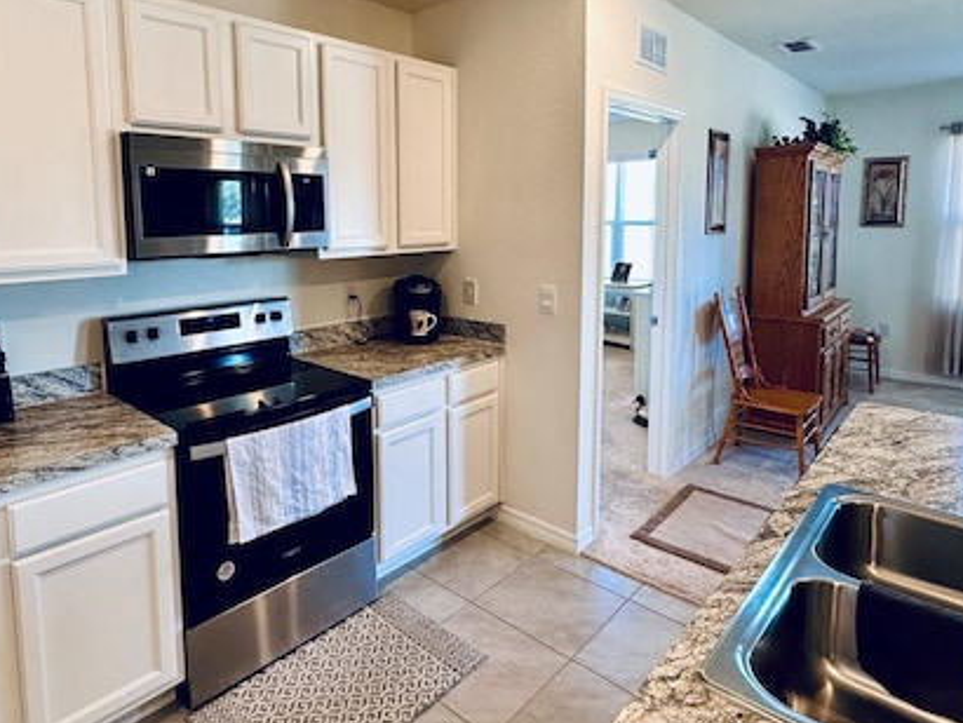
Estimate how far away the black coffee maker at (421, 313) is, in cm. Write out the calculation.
Edge pixels: (418, 274), (418, 343)
Actual size ≈ 35.1 cm
Size in the image = 343 - 274 = 69 px
Focal length ≈ 610 px
Distance = focal length × actual size / size in the image = 610 × 35.1 / 69 = 310.3 cm
